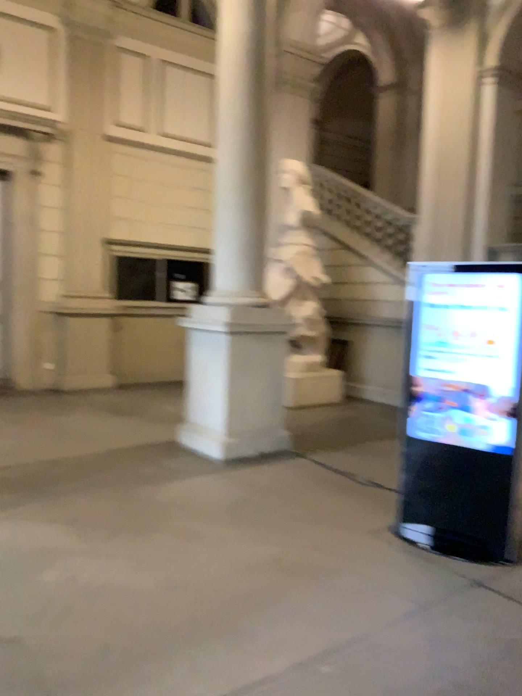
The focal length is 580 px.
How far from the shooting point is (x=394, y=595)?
10.1 ft

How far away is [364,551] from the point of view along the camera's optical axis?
3584 mm

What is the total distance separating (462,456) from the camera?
3.70 meters

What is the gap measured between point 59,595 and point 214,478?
207cm

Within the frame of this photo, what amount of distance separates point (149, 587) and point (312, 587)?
34.1 inches

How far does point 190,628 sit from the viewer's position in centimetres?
271

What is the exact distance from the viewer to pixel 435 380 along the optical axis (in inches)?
151

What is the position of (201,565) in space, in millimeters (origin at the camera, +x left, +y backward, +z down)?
(348, -3328, 1255)

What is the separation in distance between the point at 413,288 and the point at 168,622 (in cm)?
250

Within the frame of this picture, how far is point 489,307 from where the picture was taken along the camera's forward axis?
362 centimetres

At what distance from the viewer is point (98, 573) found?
3.19 metres

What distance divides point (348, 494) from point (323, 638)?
196 cm

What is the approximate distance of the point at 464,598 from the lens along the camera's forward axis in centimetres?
309

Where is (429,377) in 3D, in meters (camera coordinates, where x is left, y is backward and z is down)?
(-1.11, -3.85, 0.21)

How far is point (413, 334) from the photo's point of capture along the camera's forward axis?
154 inches

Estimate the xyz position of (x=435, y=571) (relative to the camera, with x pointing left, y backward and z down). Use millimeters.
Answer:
(-1003, -3379, 1305)
